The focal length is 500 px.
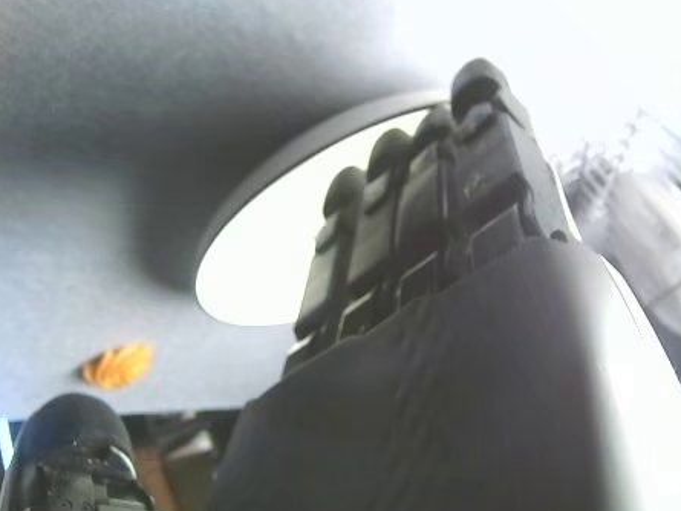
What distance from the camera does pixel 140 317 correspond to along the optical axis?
297 millimetres

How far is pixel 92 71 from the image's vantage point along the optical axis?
0.148 meters

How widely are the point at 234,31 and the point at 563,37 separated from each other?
176 millimetres

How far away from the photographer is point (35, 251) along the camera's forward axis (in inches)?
8.05

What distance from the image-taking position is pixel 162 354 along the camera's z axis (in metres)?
0.361

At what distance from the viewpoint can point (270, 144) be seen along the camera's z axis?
0.217 metres

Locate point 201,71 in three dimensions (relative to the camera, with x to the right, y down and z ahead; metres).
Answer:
(-0.046, -0.061, 0.167)

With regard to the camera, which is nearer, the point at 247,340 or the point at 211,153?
the point at 211,153

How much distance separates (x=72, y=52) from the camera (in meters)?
0.140

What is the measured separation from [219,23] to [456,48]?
11.1 centimetres

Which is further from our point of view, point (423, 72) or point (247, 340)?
point (247, 340)

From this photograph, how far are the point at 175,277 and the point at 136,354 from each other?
0.270 ft

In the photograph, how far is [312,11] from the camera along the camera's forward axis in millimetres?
168

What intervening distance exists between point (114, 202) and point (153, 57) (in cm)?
7.1

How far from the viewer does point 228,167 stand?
217 mm

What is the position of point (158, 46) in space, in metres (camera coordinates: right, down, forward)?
(-0.055, -0.063, 0.152)

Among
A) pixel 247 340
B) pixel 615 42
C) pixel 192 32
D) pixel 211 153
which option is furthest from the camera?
pixel 247 340

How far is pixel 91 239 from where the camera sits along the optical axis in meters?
0.215

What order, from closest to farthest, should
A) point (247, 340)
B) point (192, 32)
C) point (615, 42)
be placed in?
point (192, 32)
point (615, 42)
point (247, 340)

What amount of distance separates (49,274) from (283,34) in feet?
0.478

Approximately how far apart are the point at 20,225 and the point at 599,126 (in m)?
0.363

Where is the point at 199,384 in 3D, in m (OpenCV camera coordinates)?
(-0.129, 0.118, 0.465)
